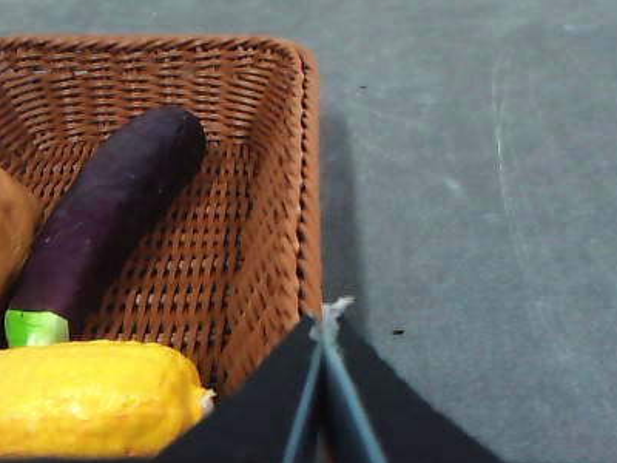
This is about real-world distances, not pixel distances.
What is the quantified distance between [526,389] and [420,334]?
4.7 centimetres

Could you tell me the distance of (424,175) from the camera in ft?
1.292

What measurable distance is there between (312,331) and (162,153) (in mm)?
233

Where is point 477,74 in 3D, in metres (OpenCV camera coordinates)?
(0.124, -0.115, 0.503)

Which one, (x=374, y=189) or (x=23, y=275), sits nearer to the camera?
(x=23, y=275)

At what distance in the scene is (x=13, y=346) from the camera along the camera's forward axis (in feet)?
0.823

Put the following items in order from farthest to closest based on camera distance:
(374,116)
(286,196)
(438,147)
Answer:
(374,116), (438,147), (286,196)

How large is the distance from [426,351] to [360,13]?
40.5cm

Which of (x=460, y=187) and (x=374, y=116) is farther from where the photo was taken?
(x=374, y=116)

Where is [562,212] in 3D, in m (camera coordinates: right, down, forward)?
(0.134, -0.010, 0.362)

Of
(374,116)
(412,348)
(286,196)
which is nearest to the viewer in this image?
(286,196)

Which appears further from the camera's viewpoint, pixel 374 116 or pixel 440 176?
pixel 374 116

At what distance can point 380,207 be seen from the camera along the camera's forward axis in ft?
1.209

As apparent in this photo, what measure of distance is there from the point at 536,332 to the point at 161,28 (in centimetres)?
41.4

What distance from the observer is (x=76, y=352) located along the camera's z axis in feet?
0.722

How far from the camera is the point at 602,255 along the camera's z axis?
13.12 inches

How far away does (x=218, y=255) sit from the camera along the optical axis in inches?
12.94

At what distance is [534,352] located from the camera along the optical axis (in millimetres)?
285

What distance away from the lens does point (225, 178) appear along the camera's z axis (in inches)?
14.95

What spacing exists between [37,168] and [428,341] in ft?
0.756

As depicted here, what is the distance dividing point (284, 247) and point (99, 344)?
2.62 inches

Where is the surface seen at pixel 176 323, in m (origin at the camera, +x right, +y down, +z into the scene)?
(-0.055, 0.038, 0.293)

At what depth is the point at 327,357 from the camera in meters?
0.112
